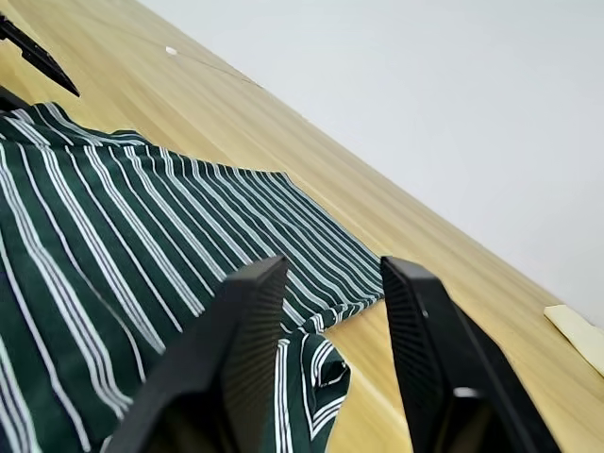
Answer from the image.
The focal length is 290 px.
Is the gap between the camera and the spot at (249, 341) smaller than 4.3cm? Yes or no?

No.

Nearer to camera: the spot at (18, 324), or the spot at (41, 176)?

The spot at (18, 324).

How far is it from the spot at (249, 341) over to the spot at (41, 176)?

25.3cm.

Of the two, the spot at (572, 76) and the spot at (159, 341), which one is farther back?

The spot at (572, 76).

If I'm looking through this camera, how far away is the spot at (176, 286)?

20.6cm.

the spot at (251, 202) further than 70cm from cam
Yes or no?

No.

